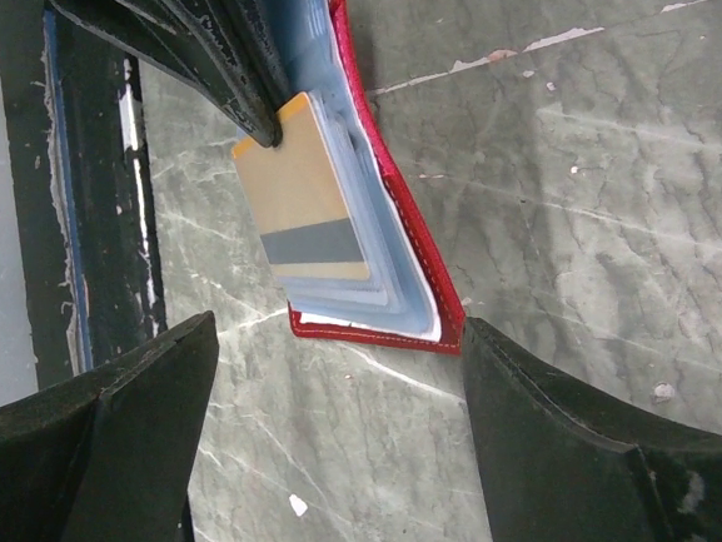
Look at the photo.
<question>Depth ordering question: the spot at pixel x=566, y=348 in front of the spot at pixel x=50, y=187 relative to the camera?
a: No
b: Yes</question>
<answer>b</answer>
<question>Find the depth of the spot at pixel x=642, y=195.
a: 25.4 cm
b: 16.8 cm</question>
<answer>b</answer>
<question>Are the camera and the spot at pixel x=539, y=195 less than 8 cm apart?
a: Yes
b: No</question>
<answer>b</answer>
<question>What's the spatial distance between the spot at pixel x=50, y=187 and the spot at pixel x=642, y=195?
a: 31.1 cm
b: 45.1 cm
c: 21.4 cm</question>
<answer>a</answer>
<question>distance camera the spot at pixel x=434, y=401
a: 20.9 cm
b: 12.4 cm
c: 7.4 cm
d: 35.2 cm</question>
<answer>a</answer>
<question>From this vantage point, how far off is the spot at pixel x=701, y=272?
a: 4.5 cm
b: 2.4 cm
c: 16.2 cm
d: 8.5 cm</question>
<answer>c</answer>
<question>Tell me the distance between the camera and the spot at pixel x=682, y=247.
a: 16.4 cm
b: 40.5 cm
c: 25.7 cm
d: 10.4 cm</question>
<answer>a</answer>
